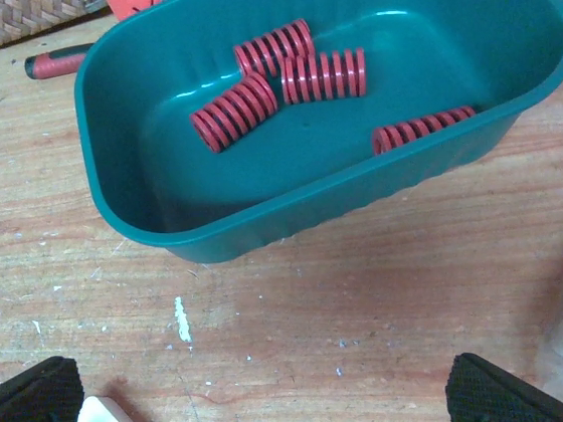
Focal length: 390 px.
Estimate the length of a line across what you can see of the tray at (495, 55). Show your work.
True size ≈ 21.8 cm
Edges: (79, 131), (506, 131)
Apparent size = 506 - 79 = 427 px
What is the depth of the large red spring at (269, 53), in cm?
25.8
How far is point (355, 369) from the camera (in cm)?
19.9
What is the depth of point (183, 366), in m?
0.217
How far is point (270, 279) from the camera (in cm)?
22.6
